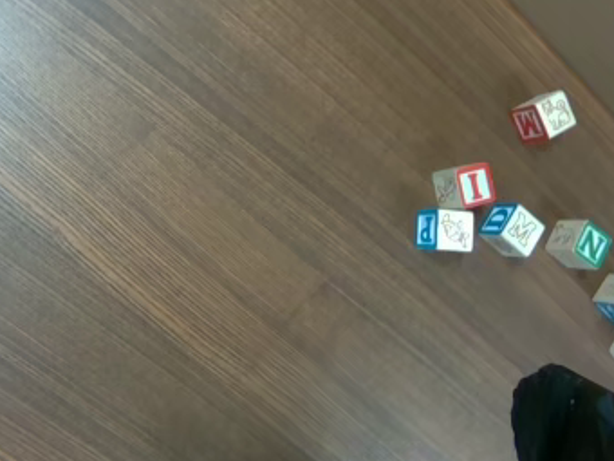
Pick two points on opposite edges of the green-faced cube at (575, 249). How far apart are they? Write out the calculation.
Physical span ≈ 3.9 cm
Endpoints: (568, 265), (589, 223)
Span in pixels = √((589 - 568)² + (265 - 223)²) = 47 px
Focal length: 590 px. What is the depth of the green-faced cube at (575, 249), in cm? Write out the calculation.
Distance = focal length × physical span / span in pixels = 590 × 3.9 / 47 = 49.0 cm
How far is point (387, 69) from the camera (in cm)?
46.1
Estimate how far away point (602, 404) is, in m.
0.078
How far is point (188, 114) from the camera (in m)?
0.415
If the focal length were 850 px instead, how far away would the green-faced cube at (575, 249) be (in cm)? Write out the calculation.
Distance = focal length × physical span / span in pixels = 850 × 3.9 / 47 = 70.5 cm
